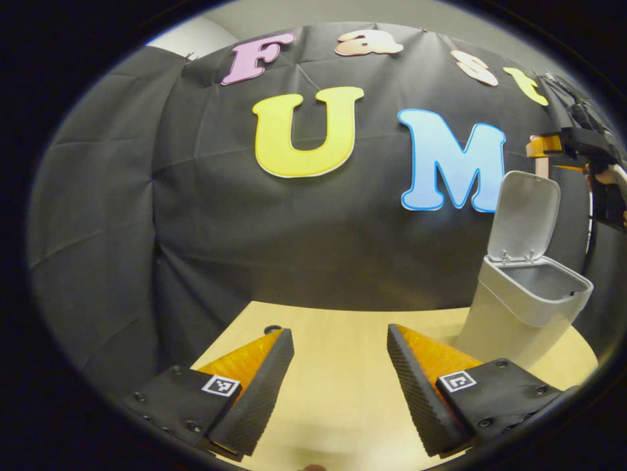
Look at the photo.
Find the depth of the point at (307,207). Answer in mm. about 598 mm
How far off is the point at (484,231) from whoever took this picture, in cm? about 50.1 cm
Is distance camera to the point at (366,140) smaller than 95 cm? yes
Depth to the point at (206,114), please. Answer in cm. about 60.2 cm
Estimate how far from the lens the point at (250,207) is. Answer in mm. about 630 mm
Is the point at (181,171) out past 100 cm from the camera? no
